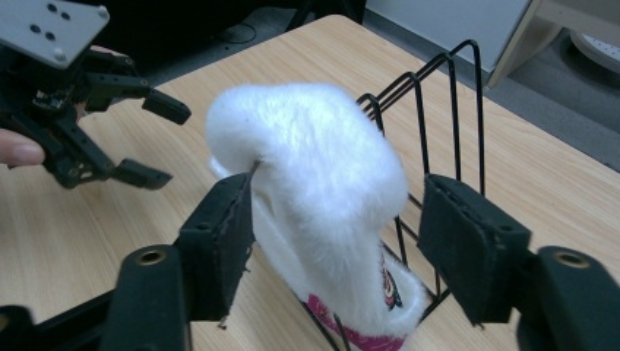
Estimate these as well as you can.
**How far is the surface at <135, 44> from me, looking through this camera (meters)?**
roughly 1.327 m

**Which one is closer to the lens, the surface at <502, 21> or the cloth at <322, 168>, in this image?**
the cloth at <322, 168>

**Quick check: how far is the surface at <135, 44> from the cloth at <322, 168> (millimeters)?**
roughly 1506 mm

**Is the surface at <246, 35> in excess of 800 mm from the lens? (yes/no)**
yes

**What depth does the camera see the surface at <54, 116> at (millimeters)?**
roughly 224 mm

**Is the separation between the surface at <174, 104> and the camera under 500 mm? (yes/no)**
yes

